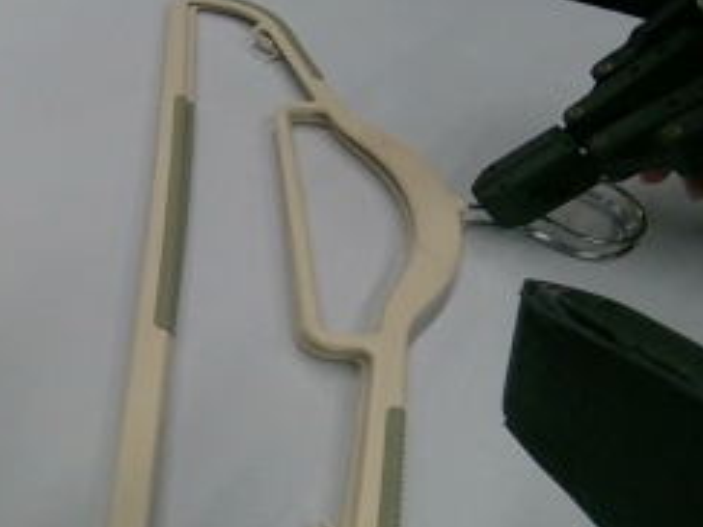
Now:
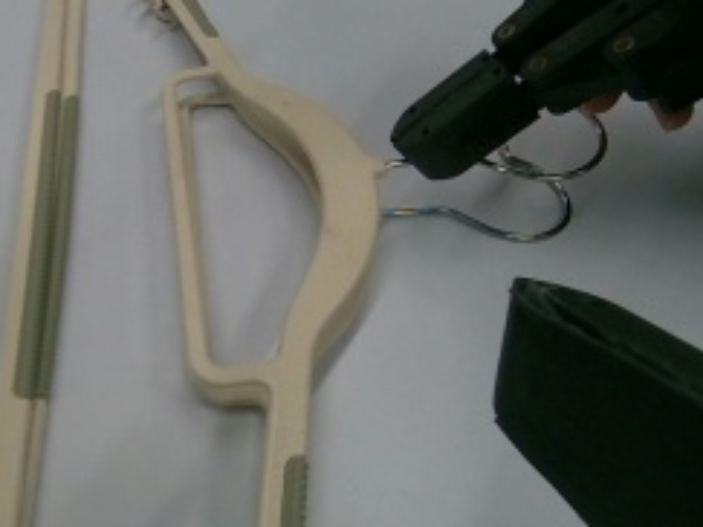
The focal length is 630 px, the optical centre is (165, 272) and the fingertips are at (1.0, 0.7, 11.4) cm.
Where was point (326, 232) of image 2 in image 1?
[418, 247]
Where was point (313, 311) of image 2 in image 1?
[409, 302]
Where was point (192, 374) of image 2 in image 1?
[303, 334]
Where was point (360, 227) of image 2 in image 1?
[446, 247]
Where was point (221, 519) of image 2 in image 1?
[329, 448]
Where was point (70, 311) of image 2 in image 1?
[196, 271]
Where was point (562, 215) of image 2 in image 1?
[627, 241]
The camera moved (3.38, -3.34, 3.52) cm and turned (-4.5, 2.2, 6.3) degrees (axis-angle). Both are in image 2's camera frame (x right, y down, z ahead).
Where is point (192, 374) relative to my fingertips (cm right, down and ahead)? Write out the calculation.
In image 1: (303, 334)
Lens distortion: small
With the camera's turn undone = (303, 334) rotated by (4.5, -2.2, -6.3) degrees = (281, 270)
Shift in y = 270 - 374 = -104 px
Pixels from centre = 270 - 272 = -2 px
Depth = (focal length · move down - pixels from centre · move ahead) / shift = (630 · (-3.34) - (-2) · 3.52) / (-104) = (-2104.2 - (-7.04)) / (-104) = -2097.16 / (-104) = 20.2 cm
Right of the camera = (x - centre x) · depth / focal length = (192 - 165) · 20.2 / 630 = 0.9 cm
Down from the camera = (y - centre y) · depth / focal length = (374 - 272) · 20.2 / 630 = 3.3 cm
From the fingertips = (right, down, depth) - fingertips = (0.9, 3.3, 20.2) - (1.0, 0.7, 11.4) = (-0.1, 2.6, 8.8) cm
Between the fingers? no
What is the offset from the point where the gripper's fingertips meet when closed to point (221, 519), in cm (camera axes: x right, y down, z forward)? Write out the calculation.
In image 1: (329, 448)
Lens distortion: small
With the camera's turn undone = (329, 448) rotated by (4.5, -2.2, -6.3) degrees = (316, 377)
Shift in y = 377 - 519 = -142 px
Pixels from centre = 377 - 272 = 105 px
Depth = (focal length · move down - pixels from centre · move ahead) / shift = (630 · (-3.34) - 105 · 3.52) / (-142) = (-2104.2 - 369.6) / (-142) = -2473.8 / (-142) = 17.4 cm
Right of the camera = (x - centre x) · depth / focal length = (221 - 165) · 17.4 / 630 = 1.5 cm
Down from the camera = (y - centre y) · depth / focal length = (519 - 272) · 17.4 / 630 = 6.8 cm
From the fingertips = (right, down, depth) - fingertips = (1.5, 6.8, 17.4) - (1.0, 0.7, 11.4) = (0.5, 6.1, 6.0) cm
Between the fingers? no
